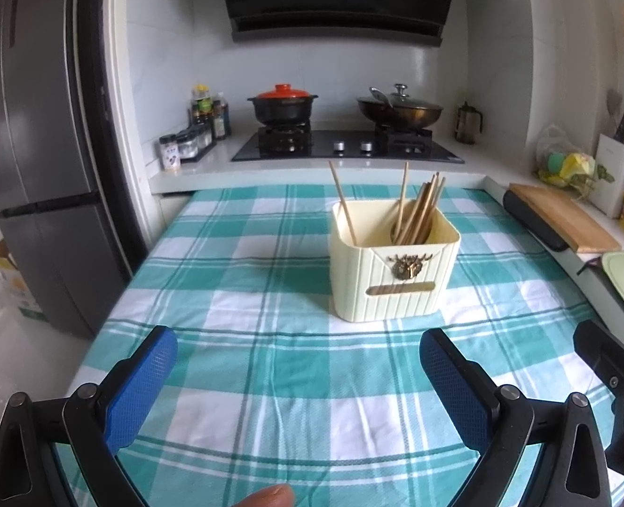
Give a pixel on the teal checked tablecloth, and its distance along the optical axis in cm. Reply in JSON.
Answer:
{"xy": [262, 292], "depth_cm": 44.5}

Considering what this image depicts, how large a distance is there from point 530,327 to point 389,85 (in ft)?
3.777

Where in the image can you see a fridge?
[35,170]

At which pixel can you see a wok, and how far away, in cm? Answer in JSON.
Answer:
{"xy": [398, 111], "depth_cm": 82.7}

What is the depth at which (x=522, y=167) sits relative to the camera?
81.6cm

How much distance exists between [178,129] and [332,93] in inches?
26.41

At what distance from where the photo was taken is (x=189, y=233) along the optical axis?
1.966 ft

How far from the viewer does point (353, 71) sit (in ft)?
3.551

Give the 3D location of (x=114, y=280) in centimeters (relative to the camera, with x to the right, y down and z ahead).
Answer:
(-72.7, 10.3, 89.5)

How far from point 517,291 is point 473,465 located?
12.87 inches

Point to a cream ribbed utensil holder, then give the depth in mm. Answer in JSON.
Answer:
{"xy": [393, 272], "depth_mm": 343}

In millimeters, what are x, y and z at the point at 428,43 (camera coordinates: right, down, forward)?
(512, -885, 930)

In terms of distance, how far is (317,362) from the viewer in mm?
340

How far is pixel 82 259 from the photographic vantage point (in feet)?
2.788

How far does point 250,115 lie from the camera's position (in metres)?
1.187

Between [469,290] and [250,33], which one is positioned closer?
[469,290]

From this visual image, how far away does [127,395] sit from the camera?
0.069m

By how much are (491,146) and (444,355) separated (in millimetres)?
1240

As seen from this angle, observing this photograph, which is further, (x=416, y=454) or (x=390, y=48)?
(x=390, y=48)

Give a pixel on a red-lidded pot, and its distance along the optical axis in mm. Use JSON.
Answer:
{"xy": [282, 106], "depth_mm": 870}

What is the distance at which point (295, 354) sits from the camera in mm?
351
